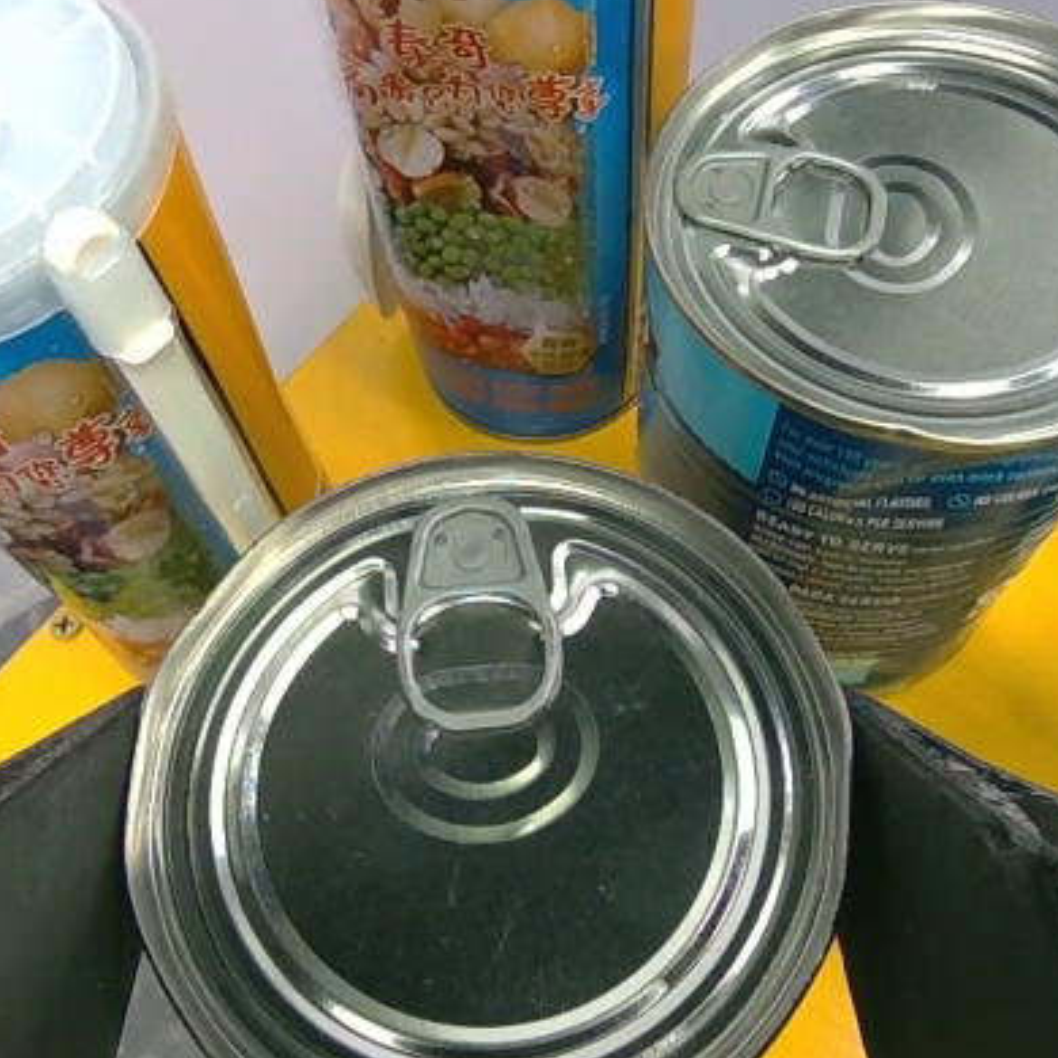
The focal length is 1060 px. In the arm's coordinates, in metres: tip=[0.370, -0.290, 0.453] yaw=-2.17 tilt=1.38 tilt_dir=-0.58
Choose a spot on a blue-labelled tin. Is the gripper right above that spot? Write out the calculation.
Blue-labelled tin: at (492, 33)
Spot straight below the gripper: (487, 699)
Offset right in the picture ~ 0.004 m
Offset up in the picture ~ 0.099 m
Picture right, in the arm's axes = (cos(yaw), sin(yaw)) = (cos(-2.17), sin(-2.17)) = (-0.564, -0.826)
Picture up, in the arm's axes = (-sin(yaw), cos(yaw)) = (0.826, -0.564)
Move = offset right * picture right + offset up * picture up = 0.004 * (-0.564, -0.826) + 0.099 * (0.826, -0.564) = (0.080, -0.059) m
Goal = tip + move = (0.370, -0.290) + (0.080, -0.059) = (0.450, -0.349) m
Length of the move = sqrt(0.080**2 + (-0.059)**2) = 0.099 m
Lined up (within 0.02 m)? 0.099 >= 0.02, so no
